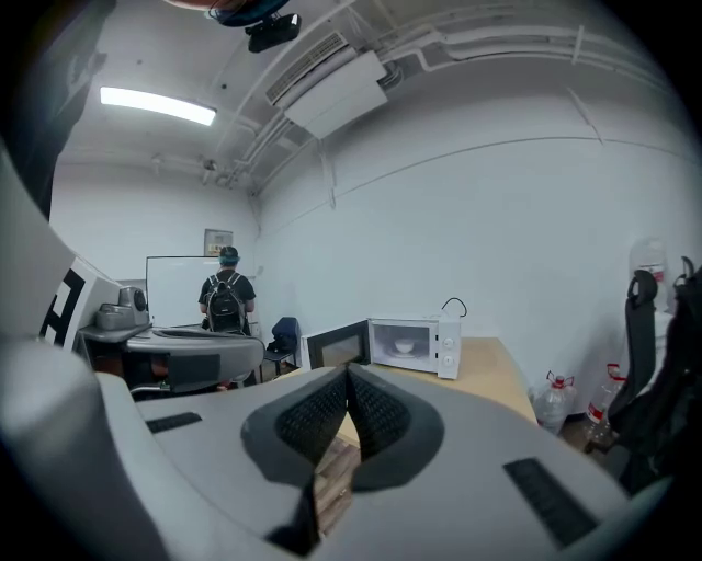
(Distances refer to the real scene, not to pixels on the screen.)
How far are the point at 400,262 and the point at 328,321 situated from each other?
0.92 meters

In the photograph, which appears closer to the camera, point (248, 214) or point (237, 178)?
point (237, 178)

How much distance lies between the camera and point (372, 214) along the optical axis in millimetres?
1345

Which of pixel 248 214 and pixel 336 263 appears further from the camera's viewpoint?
pixel 248 214

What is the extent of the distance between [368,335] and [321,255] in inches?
44.31

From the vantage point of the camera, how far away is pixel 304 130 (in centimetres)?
167.3

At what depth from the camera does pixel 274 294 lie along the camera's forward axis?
7.284ft

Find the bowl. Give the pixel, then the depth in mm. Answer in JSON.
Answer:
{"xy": [406, 346], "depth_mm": 731}

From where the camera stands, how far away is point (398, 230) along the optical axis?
1.22 metres

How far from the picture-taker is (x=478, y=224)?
0.89 meters

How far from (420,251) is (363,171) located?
0.94m

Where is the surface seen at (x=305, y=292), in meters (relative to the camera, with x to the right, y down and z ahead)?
(-0.513, 0.130, 1.833)

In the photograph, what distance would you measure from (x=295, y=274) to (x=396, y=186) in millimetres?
1438

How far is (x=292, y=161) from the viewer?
198.3 cm

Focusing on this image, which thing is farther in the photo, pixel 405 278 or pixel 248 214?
pixel 248 214

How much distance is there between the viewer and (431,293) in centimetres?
108.8

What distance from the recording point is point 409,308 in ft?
3.87

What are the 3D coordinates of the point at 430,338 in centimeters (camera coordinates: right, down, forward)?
(31.9, 23.1, 60.7)
